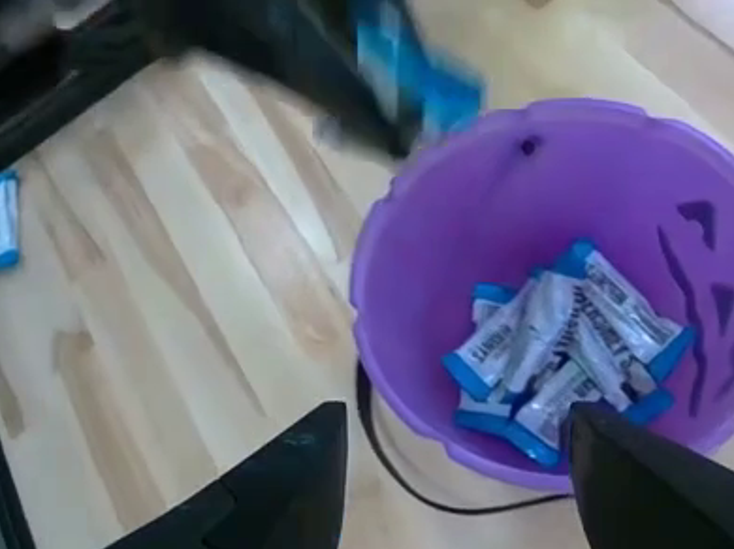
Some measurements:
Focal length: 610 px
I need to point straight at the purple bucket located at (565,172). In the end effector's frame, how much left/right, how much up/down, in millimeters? To center the purple bucket located at (565,172) on the tool axis, the gripper moves 67 mm to the right and 21 mm up.
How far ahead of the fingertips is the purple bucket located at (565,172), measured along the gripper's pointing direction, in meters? Looks like 0.229 m.
